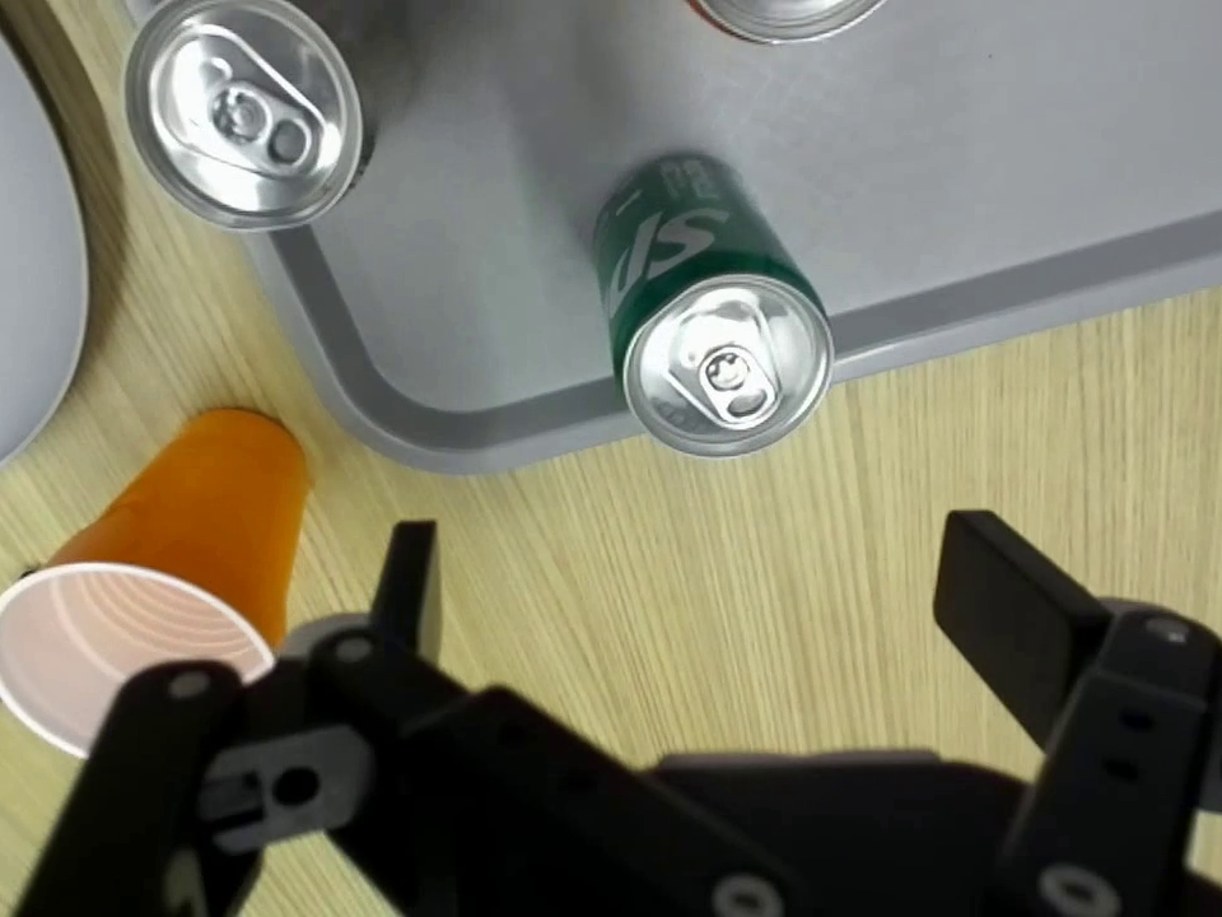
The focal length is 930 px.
Prompt: Keeping the grey tray at (1030, 163) where it is, which way must the green Sprite can at (718, 322) be moved to reach it, right or left?
Response: right

Prompt: Is a gripper opening of 1.1 inches too small to fit around the green Sprite can at (718, 322)? Reply YES or NO.
Response: YES

Prompt: quick one: in the image, would the grey tray at (1030, 163) go down or up to get to the green Sprite can at (718, 322)?
Response: down

